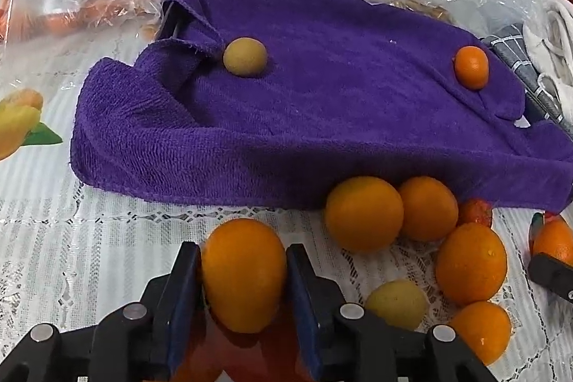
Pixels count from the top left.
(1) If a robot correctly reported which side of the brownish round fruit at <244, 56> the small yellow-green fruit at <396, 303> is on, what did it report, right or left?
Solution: right
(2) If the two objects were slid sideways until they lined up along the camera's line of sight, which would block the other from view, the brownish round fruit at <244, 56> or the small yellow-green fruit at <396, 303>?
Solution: the small yellow-green fruit
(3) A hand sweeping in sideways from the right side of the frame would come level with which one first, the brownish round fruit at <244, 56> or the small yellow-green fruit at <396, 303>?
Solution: the small yellow-green fruit
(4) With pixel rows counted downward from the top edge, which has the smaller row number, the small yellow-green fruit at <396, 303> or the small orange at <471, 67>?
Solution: the small orange
